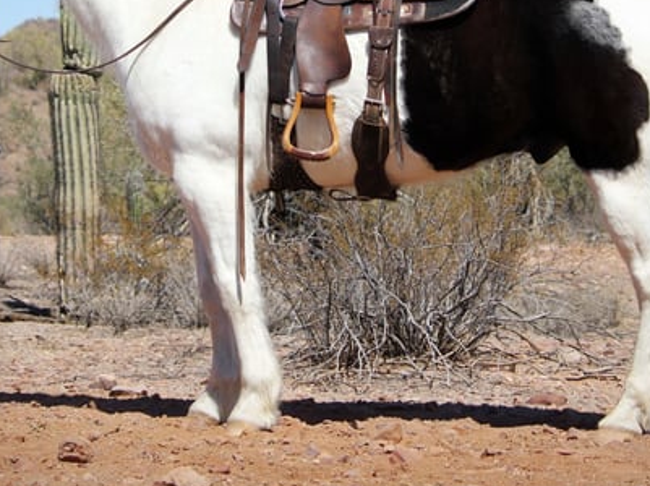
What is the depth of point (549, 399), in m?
6.736
